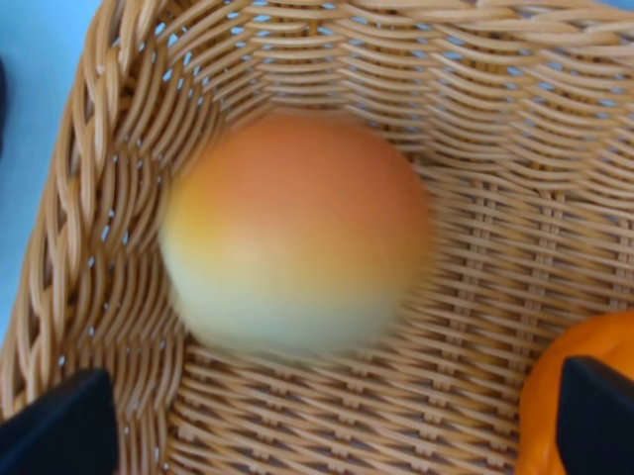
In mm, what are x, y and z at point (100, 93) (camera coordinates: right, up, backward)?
(-52, 36, -147)

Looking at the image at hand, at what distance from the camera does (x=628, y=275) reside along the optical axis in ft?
0.680

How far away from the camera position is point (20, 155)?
22.5 cm

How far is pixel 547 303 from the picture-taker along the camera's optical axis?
20.8cm

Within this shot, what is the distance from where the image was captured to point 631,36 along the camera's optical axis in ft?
0.490

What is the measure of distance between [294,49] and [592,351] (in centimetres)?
12.0

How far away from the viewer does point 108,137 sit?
0.493 ft

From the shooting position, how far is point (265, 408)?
211 mm

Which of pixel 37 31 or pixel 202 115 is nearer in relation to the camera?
pixel 202 115

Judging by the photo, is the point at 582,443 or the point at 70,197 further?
the point at 70,197

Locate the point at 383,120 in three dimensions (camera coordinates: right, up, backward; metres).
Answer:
(0.022, 0.040, -0.196)

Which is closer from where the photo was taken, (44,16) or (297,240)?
(297,240)

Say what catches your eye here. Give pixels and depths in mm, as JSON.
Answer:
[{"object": "red-yellow round fruit", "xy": [298, 233], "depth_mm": 148}]

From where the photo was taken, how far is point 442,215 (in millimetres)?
210

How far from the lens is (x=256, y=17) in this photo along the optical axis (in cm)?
16.6

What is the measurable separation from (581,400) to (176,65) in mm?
130
